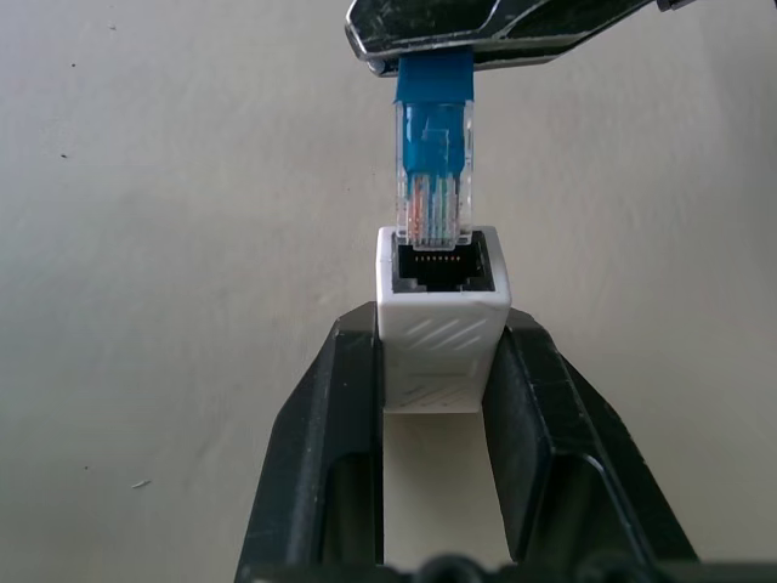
Question: Estimate the distance from the camera to the white coupler at 438,327. Report lengths in meters.
Answer: 0.08 m

Question: Jaw opening for the plug at 434,182 (meters)?
Answer: 0.01 m

Question: what length is the plug at 434,182
Report lengths in meters.
Answer: 0.03 m

Question: I want to know how far the plug at 434,182 is from the white coupler at 438,327. Report lengths in meters.
Answer: 0.02 m

